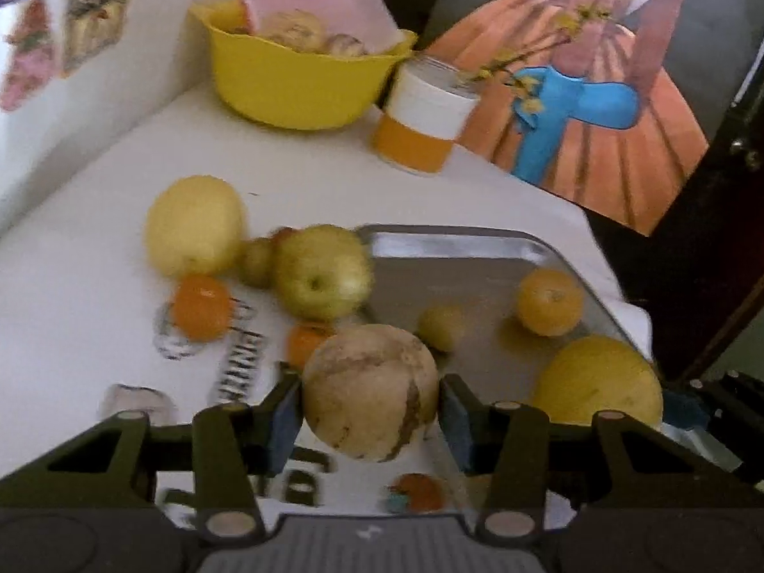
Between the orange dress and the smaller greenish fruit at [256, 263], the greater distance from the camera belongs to the orange dress.
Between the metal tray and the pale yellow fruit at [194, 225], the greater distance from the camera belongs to the metal tray.
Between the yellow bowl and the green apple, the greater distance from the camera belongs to the yellow bowl.
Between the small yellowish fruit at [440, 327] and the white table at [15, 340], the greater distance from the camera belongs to the small yellowish fruit.
